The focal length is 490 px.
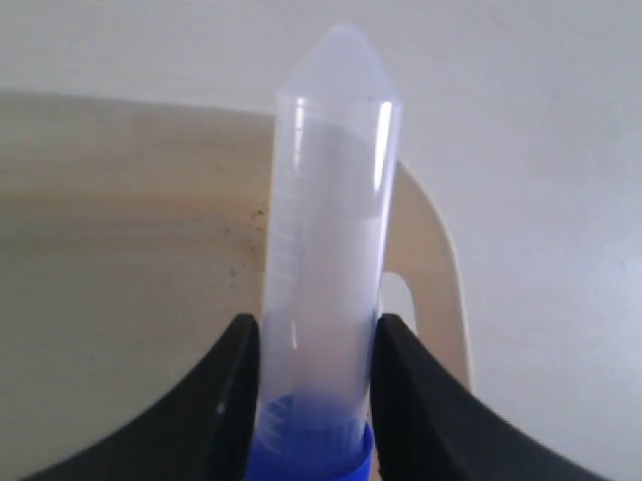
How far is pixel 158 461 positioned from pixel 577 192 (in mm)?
359

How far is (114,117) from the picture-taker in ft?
0.874

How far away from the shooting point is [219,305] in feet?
0.884

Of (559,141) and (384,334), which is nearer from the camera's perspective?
(384,334)

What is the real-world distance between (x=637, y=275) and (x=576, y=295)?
0.189ft

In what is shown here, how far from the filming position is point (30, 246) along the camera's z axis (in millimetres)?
247

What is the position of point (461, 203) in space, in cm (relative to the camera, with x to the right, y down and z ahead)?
(9.4, -1.0, 32.7)

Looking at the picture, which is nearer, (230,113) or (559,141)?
(230,113)

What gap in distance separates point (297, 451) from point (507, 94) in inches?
12.15

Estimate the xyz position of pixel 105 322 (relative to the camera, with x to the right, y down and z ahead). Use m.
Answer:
(-0.109, 0.053, 0.254)

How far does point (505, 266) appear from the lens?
330 mm

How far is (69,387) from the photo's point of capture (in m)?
0.246

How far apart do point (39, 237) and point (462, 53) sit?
28.3 cm

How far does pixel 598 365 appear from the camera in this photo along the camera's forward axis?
1.119 feet

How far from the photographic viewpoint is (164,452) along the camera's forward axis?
0.218 ft

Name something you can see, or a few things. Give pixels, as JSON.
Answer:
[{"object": "blue-capped tube", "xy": [331, 230]}]

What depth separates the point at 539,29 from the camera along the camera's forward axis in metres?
0.363

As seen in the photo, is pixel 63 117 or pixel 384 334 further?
pixel 63 117
